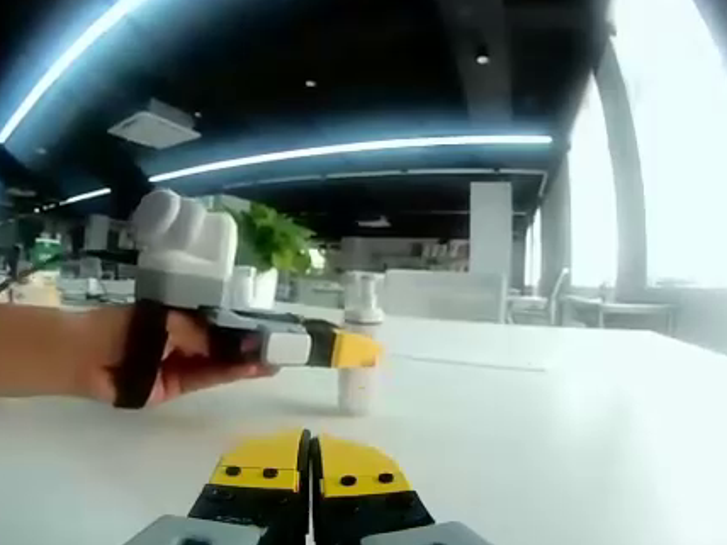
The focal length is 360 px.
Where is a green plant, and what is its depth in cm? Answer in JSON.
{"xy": [276, 241], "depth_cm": 97.7}
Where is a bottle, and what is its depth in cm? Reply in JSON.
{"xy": [359, 384], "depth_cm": 29.0}
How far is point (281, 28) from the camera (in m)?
2.327
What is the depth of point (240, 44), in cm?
250.8
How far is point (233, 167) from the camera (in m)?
4.602
